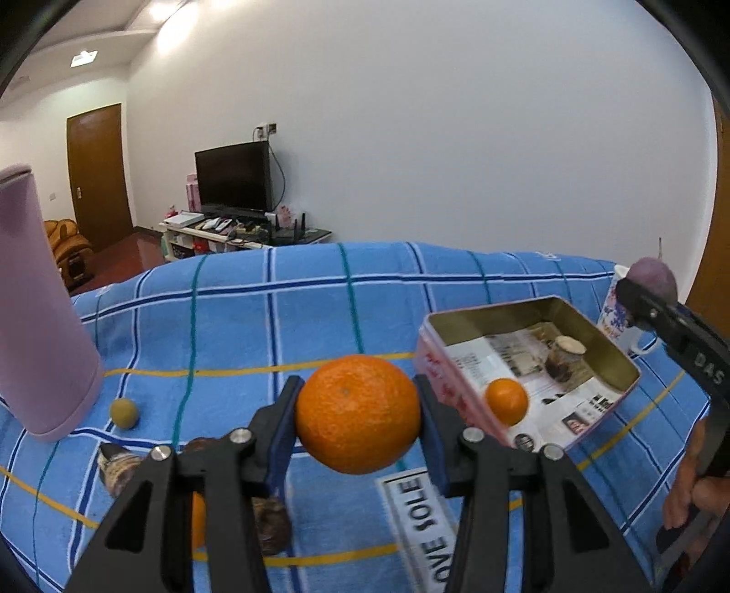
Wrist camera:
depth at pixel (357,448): 85 mm
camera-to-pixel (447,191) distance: 1141 mm
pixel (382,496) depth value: 141 mm
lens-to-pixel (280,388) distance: 211 mm
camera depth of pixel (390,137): 1131 mm
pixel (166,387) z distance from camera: 195 mm
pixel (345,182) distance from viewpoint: 1356 mm
